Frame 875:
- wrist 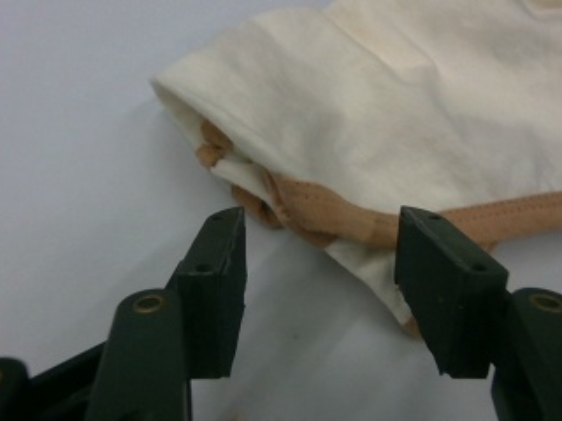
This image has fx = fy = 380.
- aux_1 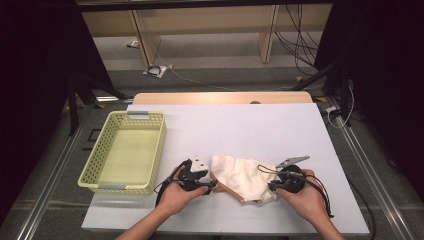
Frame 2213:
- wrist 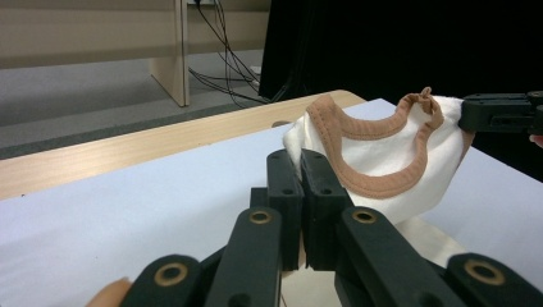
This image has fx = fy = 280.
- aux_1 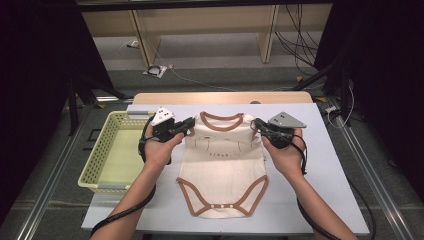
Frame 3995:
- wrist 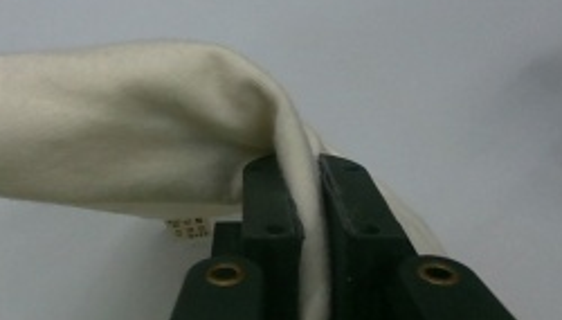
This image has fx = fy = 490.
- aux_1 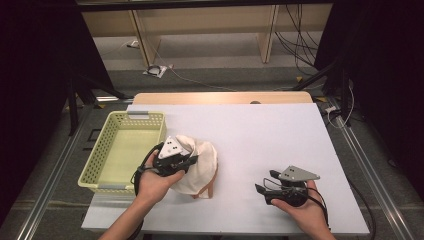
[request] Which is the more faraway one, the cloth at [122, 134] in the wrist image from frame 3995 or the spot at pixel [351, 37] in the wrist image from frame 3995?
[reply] The spot at pixel [351, 37] in the wrist image from frame 3995.
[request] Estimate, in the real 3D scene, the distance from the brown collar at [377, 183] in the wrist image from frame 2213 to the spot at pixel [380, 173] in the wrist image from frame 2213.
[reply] 12 mm.
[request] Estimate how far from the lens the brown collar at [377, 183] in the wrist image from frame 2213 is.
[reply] 164 mm.
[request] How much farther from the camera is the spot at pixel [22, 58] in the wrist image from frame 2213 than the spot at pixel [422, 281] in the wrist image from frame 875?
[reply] 1112 mm.
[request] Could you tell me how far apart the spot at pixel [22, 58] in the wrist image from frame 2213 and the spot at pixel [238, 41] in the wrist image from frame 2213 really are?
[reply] 1045 mm.
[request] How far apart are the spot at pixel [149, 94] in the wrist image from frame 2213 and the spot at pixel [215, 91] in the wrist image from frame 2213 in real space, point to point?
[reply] 449 mm.
